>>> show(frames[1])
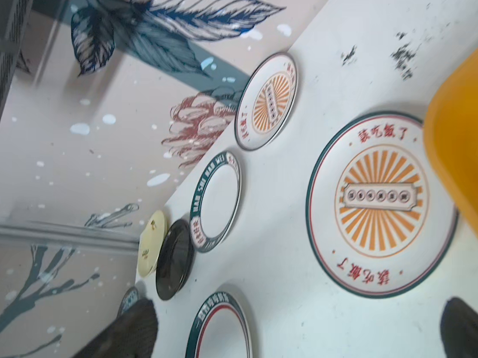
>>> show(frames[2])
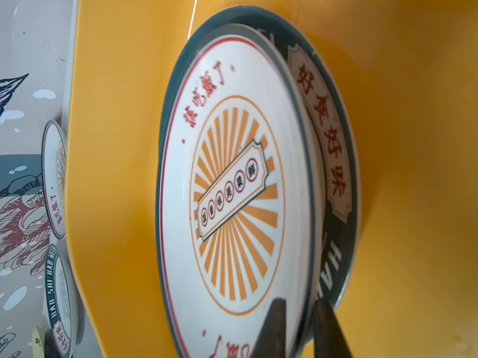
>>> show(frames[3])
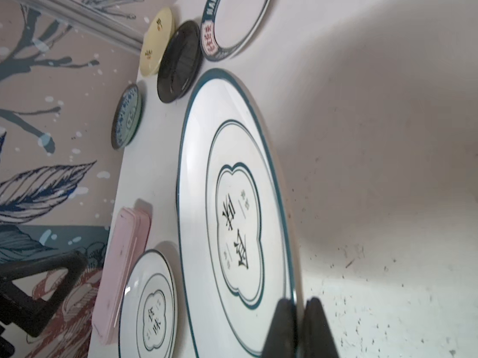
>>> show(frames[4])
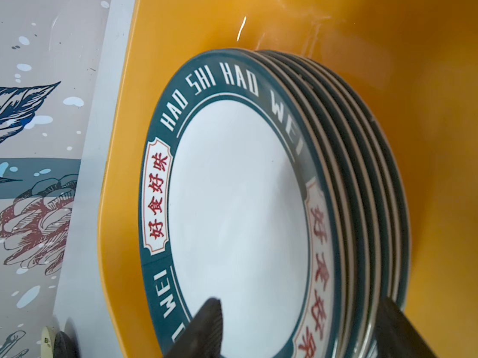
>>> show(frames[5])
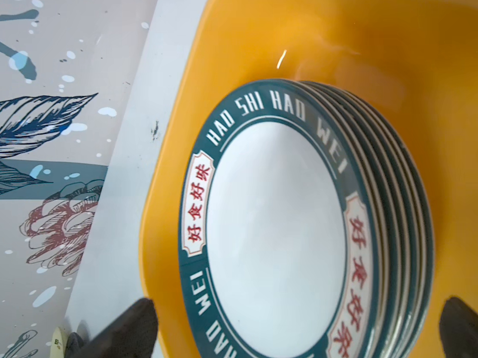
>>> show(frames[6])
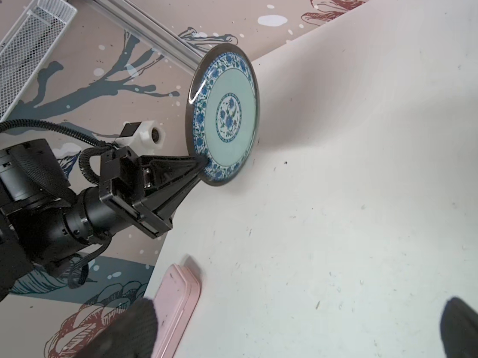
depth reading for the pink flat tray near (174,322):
0.47m.
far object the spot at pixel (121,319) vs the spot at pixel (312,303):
The spot at pixel (312,303).
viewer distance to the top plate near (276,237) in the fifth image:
0.18m.
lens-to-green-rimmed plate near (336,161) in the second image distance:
0.11m.
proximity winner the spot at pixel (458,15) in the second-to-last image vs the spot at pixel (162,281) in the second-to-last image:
The spot at pixel (458,15) in the second-to-last image.
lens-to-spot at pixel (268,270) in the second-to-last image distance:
0.19m.
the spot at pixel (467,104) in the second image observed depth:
0.09m.
